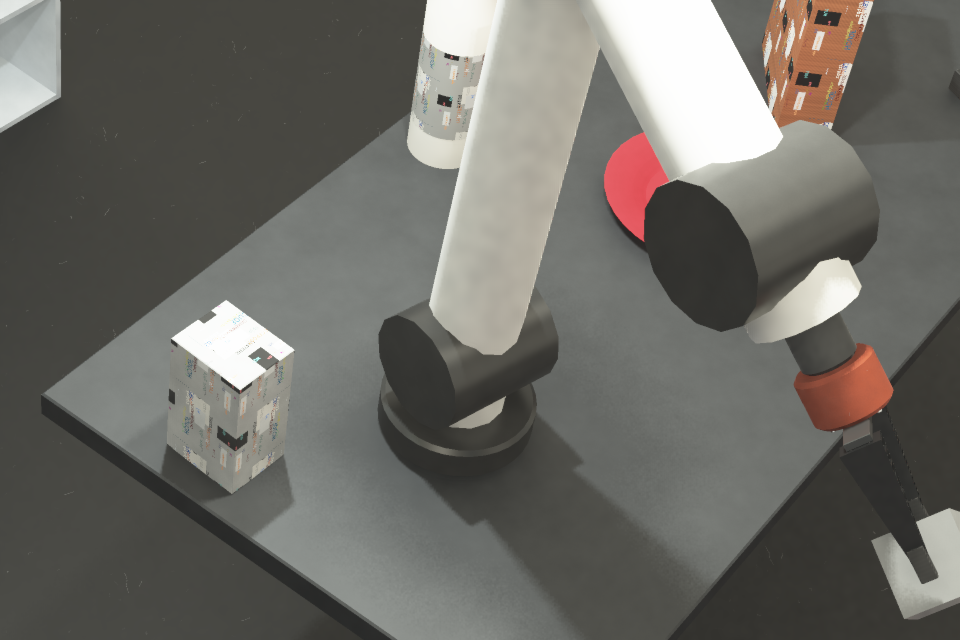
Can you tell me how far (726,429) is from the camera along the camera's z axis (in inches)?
78.71

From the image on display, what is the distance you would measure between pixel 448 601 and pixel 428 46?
23.21 inches

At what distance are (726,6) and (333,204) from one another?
594 millimetres

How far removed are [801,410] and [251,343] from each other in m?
0.554

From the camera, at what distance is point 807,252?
4.633 feet

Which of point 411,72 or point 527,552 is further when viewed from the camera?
point 411,72

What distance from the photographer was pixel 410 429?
6.234 feet

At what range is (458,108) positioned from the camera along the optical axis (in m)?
2.143

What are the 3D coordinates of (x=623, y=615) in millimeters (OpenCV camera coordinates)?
(124, 255, 1832)

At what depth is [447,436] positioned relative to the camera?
1900mm

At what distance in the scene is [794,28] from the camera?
2254mm

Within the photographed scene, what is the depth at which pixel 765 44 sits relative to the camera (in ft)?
7.873

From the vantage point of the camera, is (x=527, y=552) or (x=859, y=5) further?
(x=859, y=5)

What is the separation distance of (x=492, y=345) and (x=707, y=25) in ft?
1.515

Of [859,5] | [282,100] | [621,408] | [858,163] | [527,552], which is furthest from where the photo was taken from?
[282,100]

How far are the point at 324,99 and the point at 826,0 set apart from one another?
4.536 feet

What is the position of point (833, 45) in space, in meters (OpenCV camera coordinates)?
(0.368, -0.286, 2.208)

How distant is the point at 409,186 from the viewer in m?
2.175

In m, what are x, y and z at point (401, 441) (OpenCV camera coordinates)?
(-0.071, 0.109, 1.908)

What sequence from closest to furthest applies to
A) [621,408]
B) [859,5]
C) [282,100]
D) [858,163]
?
[858,163]
[621,408]
[859,5]
[282,100]

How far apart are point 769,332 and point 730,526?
0.507 meters

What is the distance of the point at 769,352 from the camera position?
2078mm

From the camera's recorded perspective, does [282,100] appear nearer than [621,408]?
No
